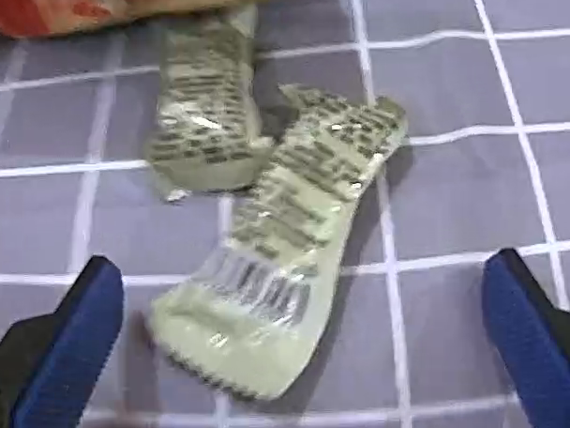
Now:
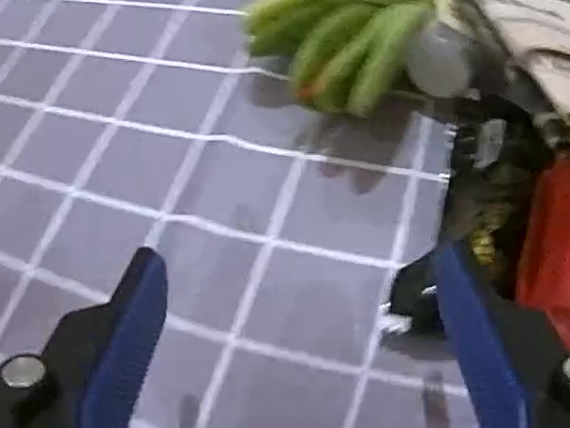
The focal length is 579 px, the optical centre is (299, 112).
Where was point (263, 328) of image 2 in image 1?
out of view
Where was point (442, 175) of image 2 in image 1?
out of view
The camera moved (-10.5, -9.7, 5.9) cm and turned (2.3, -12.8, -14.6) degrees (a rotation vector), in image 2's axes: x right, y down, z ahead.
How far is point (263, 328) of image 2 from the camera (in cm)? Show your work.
Same point in image 1: out of view, so can't triangulate
Estimated depth: about 15.7 cm
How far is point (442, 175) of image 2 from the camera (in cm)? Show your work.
Same point in image 1: out of view, so can't triangulate
Estimated depth: about 18.3 cm
